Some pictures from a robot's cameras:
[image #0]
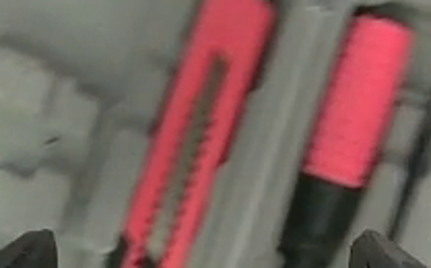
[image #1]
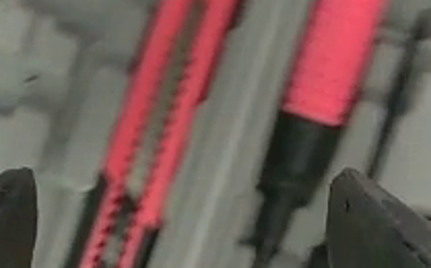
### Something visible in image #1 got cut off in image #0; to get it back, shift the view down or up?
down

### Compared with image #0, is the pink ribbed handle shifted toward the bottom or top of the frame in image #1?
top

